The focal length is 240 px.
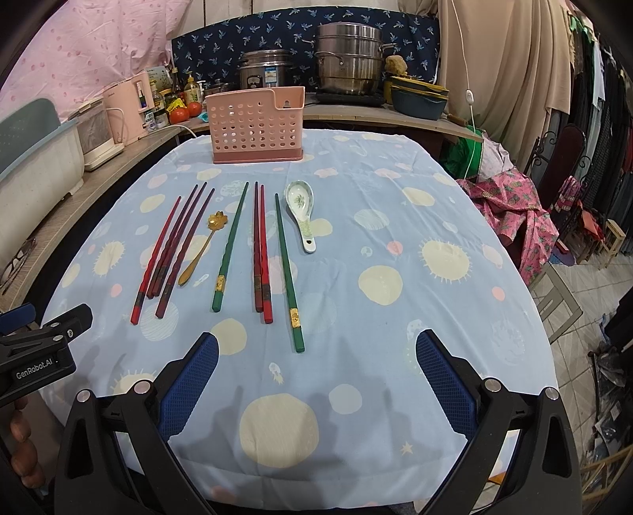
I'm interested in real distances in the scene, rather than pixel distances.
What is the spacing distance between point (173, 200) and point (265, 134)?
206 millimetres

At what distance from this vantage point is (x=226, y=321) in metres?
0.206

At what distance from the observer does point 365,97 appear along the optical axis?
78.4cm

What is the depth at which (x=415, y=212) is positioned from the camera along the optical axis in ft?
1.067

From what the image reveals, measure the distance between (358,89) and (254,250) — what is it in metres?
0.879

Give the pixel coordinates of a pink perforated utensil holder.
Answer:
(257, 124)

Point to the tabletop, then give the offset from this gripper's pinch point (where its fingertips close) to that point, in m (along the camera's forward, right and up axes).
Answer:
[455, 222], offset (0.187, 0.200, 0.101)

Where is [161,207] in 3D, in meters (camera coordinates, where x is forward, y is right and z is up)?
(0.337, -0.259, 0.096)

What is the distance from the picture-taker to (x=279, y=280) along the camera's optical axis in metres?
0.241

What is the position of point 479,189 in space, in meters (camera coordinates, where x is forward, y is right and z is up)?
(0.801, 0.651, 0.312)

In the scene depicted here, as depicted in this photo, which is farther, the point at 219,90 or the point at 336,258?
the point at 219,90

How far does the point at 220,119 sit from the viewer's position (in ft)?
1.241

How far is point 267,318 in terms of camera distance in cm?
20.4

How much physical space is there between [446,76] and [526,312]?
1243mm

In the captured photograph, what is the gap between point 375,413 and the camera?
0.152 metres

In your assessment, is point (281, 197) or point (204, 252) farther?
point (281, 197)

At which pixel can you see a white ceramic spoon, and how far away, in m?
(303, 212), 0.314 m

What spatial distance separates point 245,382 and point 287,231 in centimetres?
18.2

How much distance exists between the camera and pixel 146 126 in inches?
23.72

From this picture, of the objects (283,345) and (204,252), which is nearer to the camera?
(283,345)
